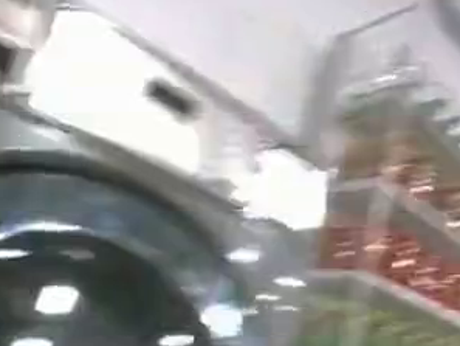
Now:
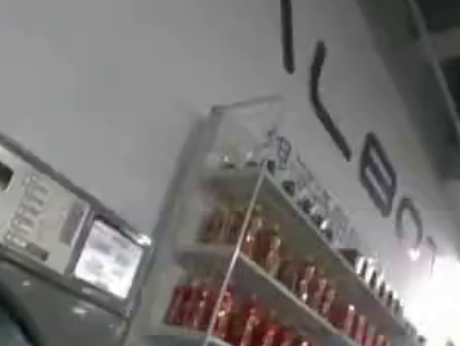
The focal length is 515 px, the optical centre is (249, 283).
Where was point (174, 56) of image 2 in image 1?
out of view
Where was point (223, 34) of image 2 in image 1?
out of view
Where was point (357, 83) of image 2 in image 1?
out of view
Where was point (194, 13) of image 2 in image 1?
out of view
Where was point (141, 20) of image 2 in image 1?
out of view
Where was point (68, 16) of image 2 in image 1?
out of view
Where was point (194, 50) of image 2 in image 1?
out of view
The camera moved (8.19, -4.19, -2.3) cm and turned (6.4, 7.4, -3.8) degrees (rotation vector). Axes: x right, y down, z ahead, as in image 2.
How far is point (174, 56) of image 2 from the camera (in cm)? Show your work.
Match in image 1: out of view, so can't triangulate
Depth by eye ≈ 199.1 cm
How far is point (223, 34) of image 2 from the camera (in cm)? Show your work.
Match in image 1: out of view, so can't triangulate
Depth by eye ≈ 221.6 cm
